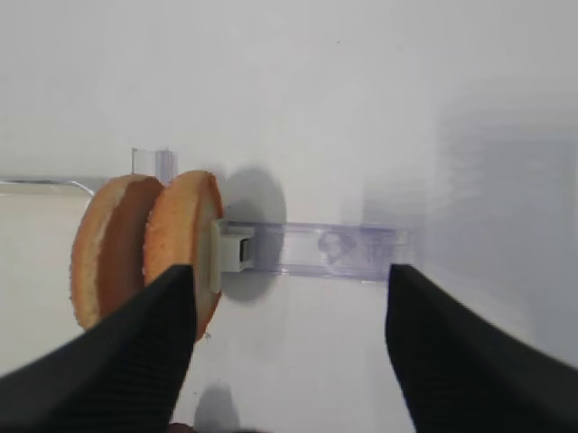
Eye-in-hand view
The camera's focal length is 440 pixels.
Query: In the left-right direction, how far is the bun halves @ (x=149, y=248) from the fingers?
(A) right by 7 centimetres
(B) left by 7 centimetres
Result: (B)
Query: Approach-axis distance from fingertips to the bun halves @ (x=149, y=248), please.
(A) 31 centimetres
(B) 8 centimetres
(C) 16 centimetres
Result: (B)
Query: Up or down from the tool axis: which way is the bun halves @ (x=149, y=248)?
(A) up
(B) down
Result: (B)
